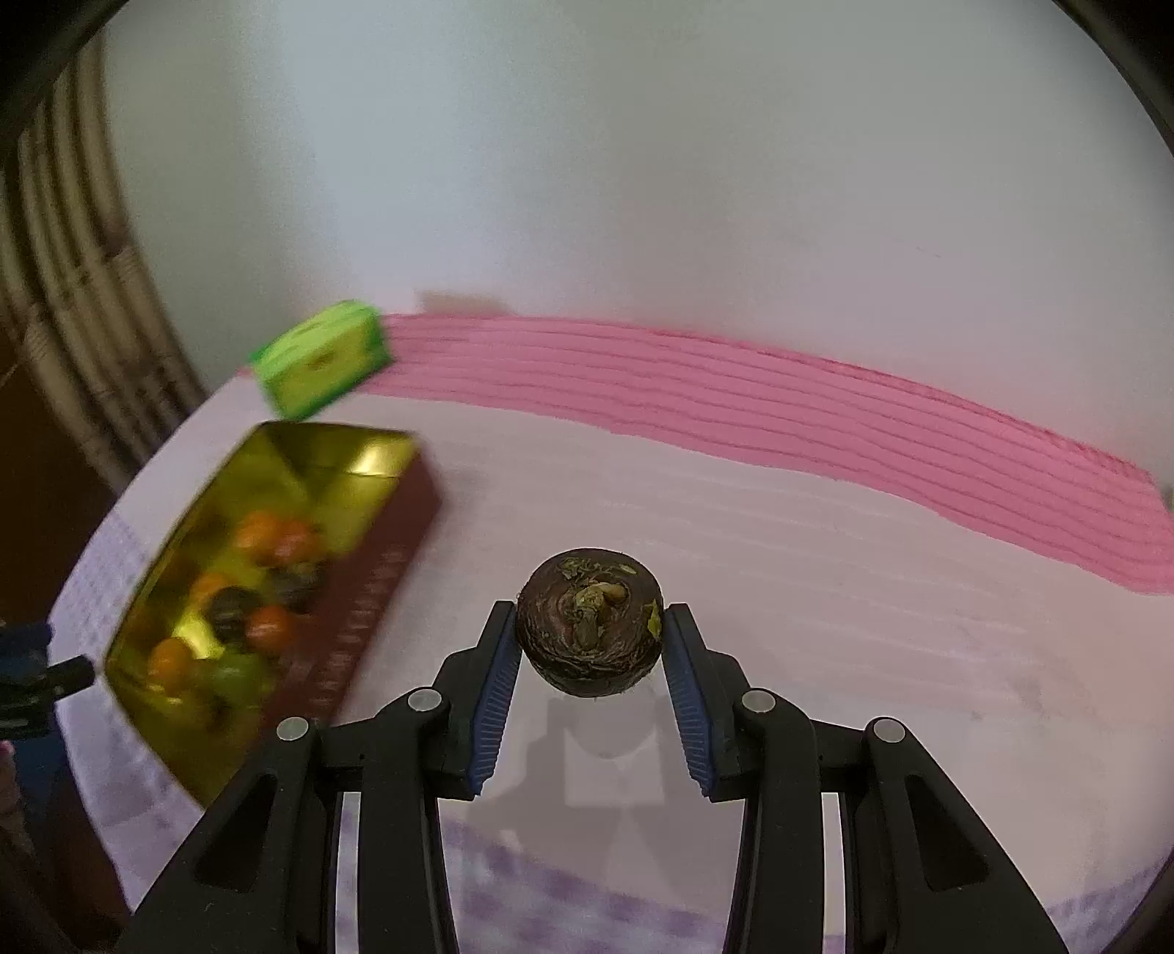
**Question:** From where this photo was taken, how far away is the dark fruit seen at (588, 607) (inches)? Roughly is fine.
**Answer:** 4 in, roughly.

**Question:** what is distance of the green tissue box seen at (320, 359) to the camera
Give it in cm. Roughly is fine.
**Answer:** 34 cm, roughly.

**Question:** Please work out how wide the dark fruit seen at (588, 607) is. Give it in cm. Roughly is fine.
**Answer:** Roughly 4 cm.

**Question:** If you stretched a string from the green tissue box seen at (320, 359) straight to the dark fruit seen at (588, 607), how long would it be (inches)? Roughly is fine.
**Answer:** approx 15 in

